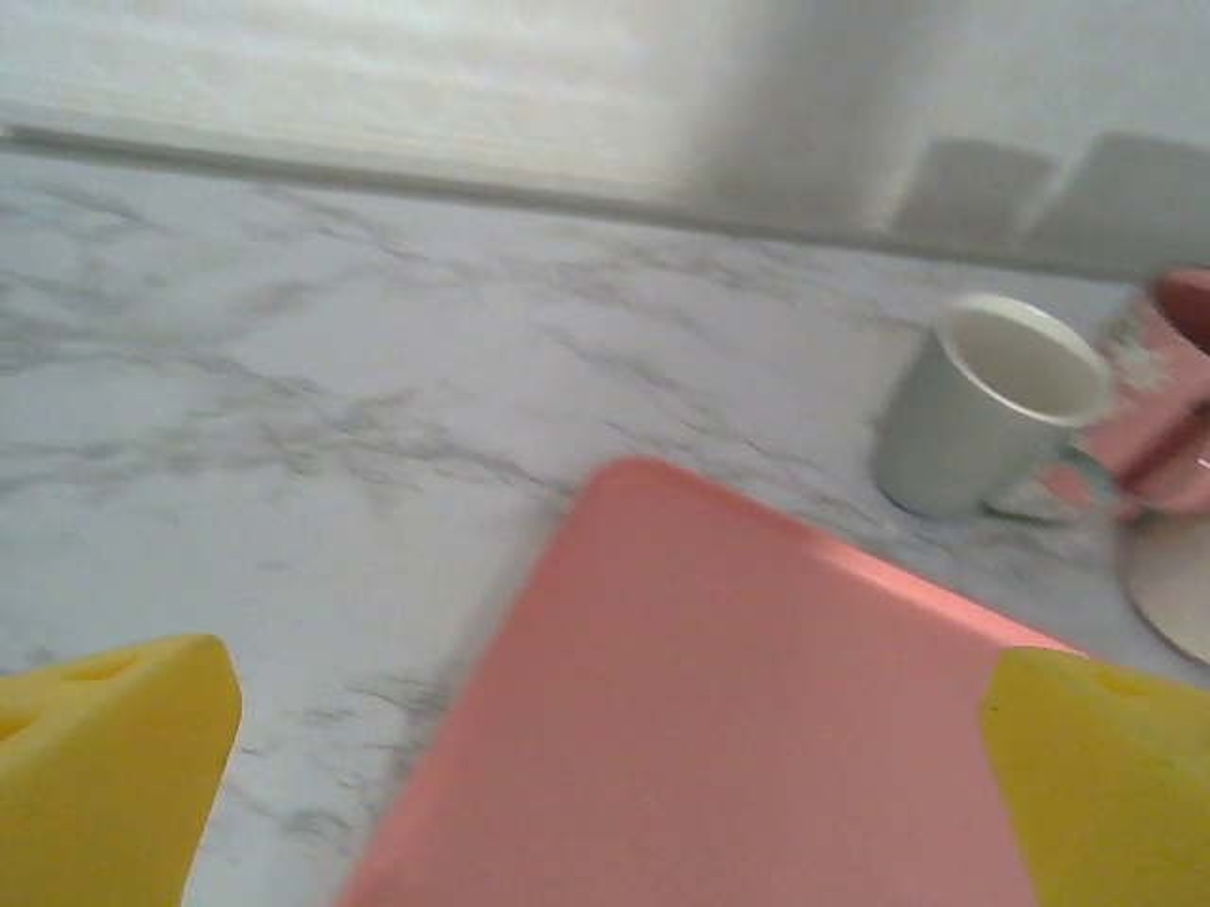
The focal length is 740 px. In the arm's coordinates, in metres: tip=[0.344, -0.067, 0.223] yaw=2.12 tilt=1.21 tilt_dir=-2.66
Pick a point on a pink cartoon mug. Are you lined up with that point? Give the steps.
Pink cartoon mug: pixel (1154, 443)
Spot straight below the gripper: below the picture
Offset right in the picture ≈ 0.300 m
Offset up in the picture ≈ 0.205 m
Picture right, in the arm's axes = (cos(yaw), sin(yaw)) = (cos(2.12), sin(2.12)) = (-0.522, 0.853)
Picture up, in the arm's axes = (-sin(yaw), cos(yaw)) = (-0.853, -0.522)
Move = offset right × picture right + offset up × picture up = 0.300 × (-0.522, 0.853) + 0.205 × (-0.853, -0.522) = (-0.331, 0.149) m
New position = tip + move = (0.344, -0.067) + (-0.331, 0.149) = (0.013, 0.082) m
Length of the move = √((-0.331)² + 0.149²) = 0.363 m
Lined up (within 0.02 m)? 0.363 ≥ 0.02, so no
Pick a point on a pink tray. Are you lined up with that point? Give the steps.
Pink tray: pixel (715, 709)
Spot straight below the gripper: below the picture
Offset right in the picture ≈ 0.082 m
Offset up in the picture ≈ 0.077 m
Picture right, in the arm's axes = (cos(yaw), sin(yaw)) = (cos(2.12), sin(2.12)) = (-0.522, 0.853)
Picture up, in the arm's axes = (-sin(yaw), cos(yaw)) = (-0.853, -0.522)
Move = offset right × picture right + offset up × picture up = 0.082 × (-0.522, 0.853) + 0.077 × (-0.853, -0.522) = (-0.108, 0.030) m
New position = tip + move = (0.344, -0.067) + (-0.108, 0.030) = (0.236, -0.037) m
Length of the move = √((-0.108)² + 0.030²) = 0.112 m
Lined up (within 0.02 m)? 0.112 ≥ 0.02, so no
